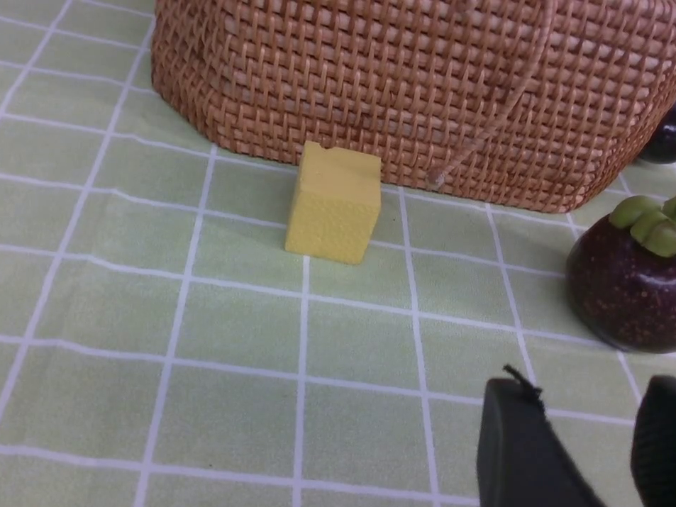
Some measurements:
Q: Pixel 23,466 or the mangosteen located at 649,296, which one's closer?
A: Pixel 23,466
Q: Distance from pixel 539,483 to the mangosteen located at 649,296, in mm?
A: 204mm
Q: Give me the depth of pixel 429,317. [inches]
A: 11.3in
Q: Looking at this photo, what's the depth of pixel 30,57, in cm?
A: 34.2cm
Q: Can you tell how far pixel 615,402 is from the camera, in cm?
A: 28.1cm
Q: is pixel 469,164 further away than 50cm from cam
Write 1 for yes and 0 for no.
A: 0
